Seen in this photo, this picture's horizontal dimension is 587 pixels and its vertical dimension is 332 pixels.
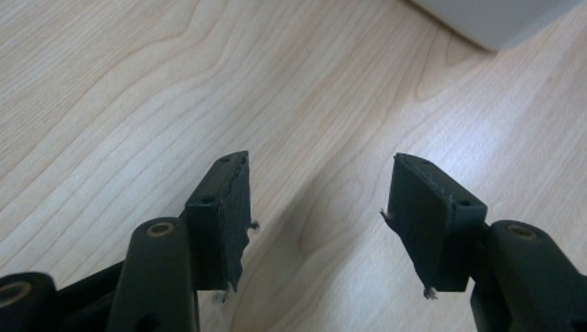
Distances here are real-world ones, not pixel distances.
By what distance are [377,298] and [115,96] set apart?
0.160m

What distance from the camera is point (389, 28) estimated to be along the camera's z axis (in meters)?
0.164

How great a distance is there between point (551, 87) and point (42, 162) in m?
0.264

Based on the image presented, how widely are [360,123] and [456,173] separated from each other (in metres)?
0.054

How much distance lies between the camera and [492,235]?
69 mm

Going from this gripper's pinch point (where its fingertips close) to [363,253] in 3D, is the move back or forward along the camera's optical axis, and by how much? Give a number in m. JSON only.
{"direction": "forward", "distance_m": 0.027}

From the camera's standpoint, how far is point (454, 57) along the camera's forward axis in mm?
162

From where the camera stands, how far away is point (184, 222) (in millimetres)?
73

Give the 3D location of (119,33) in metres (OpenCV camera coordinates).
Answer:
(-0.091, -0.069, 0.156)

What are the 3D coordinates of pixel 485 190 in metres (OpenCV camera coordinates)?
(0.095, 0.012, 0.149)

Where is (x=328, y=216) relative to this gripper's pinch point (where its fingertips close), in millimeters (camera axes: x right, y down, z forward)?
(7, 16, 29)

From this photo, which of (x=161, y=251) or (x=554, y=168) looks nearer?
(x=161, y=251)

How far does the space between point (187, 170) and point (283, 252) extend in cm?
6.0

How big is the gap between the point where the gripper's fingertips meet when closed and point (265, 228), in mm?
41

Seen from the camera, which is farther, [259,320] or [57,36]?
[57,36]

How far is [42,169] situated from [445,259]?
0.564 ft

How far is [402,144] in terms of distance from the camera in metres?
0.151

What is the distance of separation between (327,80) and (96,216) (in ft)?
0.425

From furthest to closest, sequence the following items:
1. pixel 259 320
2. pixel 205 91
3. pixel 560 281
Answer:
pixel 205 91 > pixel 259 320 > pixel 560 281

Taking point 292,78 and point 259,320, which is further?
point 292,78

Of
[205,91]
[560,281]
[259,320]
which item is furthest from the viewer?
[205,91]

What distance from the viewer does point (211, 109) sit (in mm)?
151

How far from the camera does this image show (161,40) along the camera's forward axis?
0.157 metres

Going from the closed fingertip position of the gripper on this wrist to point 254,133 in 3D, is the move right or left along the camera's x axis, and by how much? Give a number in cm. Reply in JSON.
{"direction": "left", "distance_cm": 2.9}

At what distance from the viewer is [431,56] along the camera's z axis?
16.2 centimetres

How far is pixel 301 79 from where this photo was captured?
156 millimetres

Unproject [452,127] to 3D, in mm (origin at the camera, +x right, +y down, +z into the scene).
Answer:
(81, -20, 154)
